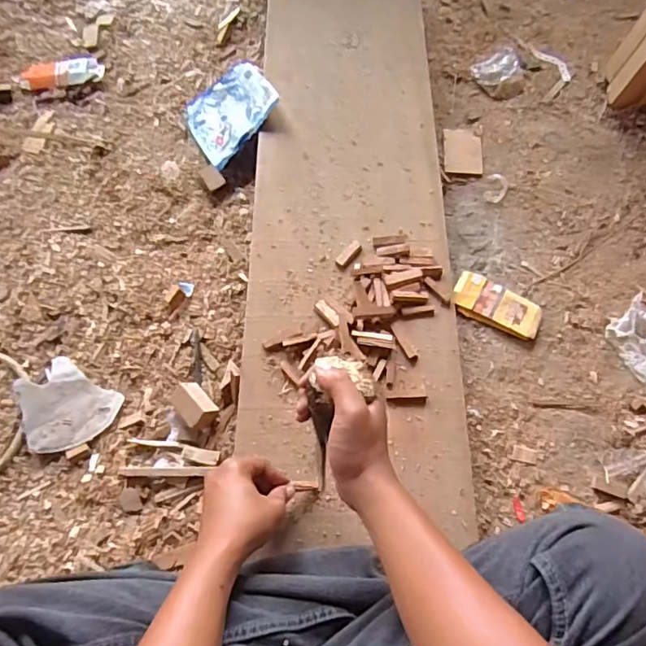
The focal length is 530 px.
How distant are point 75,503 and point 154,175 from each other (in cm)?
52.1

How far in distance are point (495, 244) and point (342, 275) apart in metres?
0.243

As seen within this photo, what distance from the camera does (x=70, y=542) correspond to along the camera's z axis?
643 millimetres

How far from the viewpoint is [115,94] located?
3.221ft

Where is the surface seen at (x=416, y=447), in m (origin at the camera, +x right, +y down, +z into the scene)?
(0.112, 0.149, 0.630)

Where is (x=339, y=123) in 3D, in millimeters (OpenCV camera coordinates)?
(27, -315, 849)

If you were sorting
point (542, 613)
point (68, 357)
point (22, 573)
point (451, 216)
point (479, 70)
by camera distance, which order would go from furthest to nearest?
point (479, 70) → point (451, 216) → point (68, 357) → point (22, 573) → point (542, 613)

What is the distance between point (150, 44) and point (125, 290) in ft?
1.754

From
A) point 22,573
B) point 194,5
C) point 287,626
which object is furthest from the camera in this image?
point 194,5

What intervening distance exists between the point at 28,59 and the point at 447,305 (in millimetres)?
905

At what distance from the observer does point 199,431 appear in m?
0.689

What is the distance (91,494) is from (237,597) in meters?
0.285

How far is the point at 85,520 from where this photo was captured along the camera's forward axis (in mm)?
656

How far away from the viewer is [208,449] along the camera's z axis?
2.240 ft

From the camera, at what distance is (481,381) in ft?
2.284

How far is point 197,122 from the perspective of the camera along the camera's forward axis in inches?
36.65

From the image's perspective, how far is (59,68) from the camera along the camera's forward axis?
987mm

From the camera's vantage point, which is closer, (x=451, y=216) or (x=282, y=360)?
(x=282, y=360)

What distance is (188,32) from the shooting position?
1045mm

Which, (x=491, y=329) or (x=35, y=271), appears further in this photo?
(x=35, y=271)

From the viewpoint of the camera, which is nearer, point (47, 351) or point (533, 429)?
point (533, 429)

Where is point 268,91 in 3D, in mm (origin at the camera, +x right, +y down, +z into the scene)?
(-86, -369, 865)

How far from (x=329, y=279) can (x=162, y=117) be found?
0.473 m
